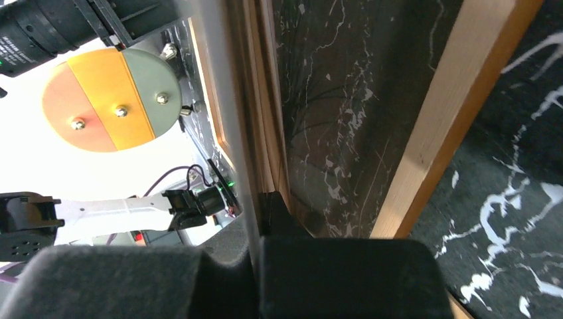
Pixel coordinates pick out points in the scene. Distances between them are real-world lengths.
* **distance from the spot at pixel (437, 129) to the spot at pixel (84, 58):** 515 millimeters
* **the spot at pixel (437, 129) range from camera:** 133 millimeters
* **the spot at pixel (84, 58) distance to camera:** 446 millimeters
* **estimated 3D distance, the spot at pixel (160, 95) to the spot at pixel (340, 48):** 474 millimeters
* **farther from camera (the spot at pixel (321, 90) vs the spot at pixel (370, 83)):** the spot at pixel (321, 90)
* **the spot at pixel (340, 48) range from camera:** 178 millimeters
